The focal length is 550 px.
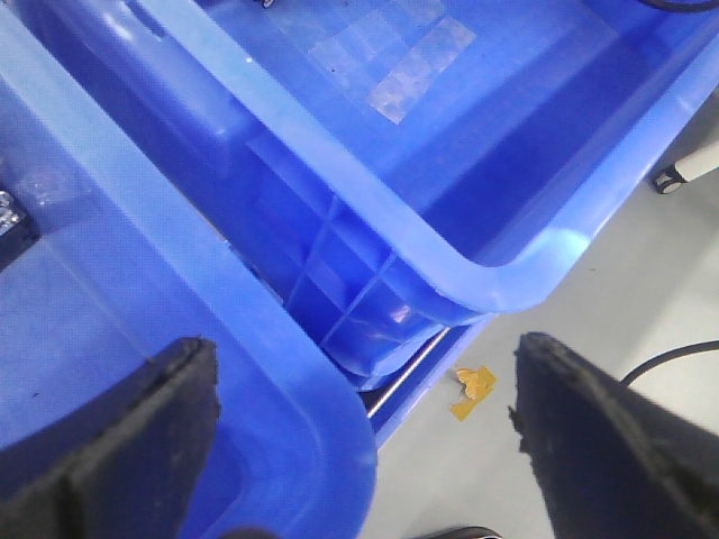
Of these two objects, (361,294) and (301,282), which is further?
(301,282)

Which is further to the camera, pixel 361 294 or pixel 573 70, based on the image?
pixel 573 70

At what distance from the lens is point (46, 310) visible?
0.30 meters

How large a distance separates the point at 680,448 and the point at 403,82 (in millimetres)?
419

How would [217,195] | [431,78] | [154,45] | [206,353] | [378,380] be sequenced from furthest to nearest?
[431,78] > [378,380] > [217,195] > [154,45] > [206,353]

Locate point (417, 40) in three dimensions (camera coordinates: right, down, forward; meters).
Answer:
(0.049, -0.178, 0.481)

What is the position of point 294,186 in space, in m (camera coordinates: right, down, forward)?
(-0.026, -0.023, 0.216)

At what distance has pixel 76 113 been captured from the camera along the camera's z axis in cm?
18.0

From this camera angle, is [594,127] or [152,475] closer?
[152,475]

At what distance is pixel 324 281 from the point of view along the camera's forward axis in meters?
0.25

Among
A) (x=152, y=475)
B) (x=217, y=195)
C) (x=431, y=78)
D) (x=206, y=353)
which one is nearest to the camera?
(x=152, y=475)

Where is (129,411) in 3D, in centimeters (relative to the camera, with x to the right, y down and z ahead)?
(-3.3, 2.4, 8.1)

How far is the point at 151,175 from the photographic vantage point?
6.96 inches

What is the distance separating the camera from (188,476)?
3.98 inches

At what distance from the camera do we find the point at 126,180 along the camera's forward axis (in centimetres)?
17.5

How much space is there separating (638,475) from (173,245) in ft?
0.46

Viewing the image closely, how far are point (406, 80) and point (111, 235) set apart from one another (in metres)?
0.32

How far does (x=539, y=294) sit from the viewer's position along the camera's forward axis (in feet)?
0.61

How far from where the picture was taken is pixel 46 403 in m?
0.28

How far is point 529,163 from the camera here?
452 mm

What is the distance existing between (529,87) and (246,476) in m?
0.39

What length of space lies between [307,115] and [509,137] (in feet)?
0.99

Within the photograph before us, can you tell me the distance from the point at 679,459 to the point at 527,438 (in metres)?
0.04
